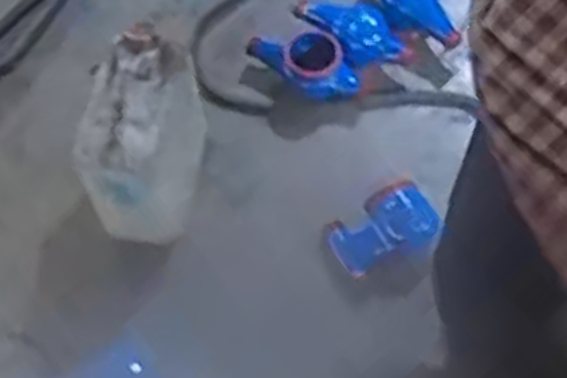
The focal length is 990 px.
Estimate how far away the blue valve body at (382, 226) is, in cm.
129.9
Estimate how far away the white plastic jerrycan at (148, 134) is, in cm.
126.5
